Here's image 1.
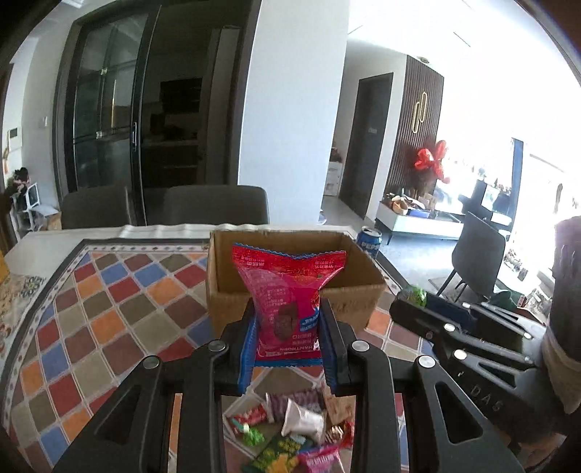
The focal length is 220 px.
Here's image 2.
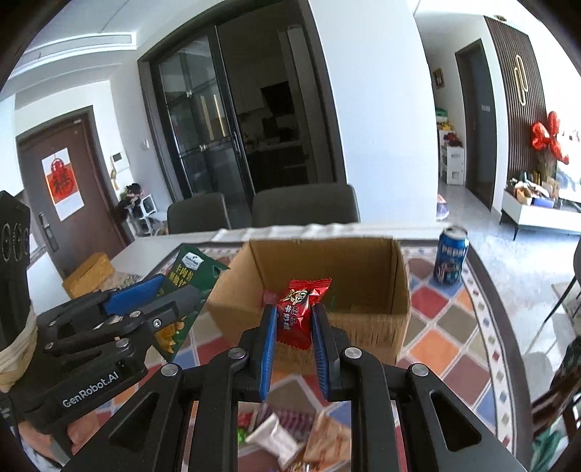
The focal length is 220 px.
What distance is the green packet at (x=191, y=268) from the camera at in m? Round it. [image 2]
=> 0.14
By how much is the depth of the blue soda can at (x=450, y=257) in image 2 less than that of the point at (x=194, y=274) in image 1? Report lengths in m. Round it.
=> 0.14
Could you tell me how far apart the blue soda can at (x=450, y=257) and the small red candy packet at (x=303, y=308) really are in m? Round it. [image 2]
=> 0.35
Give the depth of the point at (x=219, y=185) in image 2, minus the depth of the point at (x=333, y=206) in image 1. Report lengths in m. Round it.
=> -1.48
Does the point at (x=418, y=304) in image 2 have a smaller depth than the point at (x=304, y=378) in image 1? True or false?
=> false
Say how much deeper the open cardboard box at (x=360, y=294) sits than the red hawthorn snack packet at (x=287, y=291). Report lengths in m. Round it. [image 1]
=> 0.17
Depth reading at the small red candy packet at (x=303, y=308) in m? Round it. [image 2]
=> 0.11
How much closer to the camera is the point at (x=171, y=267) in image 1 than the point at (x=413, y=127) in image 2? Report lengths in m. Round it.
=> 0.53
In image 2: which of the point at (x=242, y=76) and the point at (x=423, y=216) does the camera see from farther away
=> point at (x=242, y=76)
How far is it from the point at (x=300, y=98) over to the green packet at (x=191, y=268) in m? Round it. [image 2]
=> 1.58
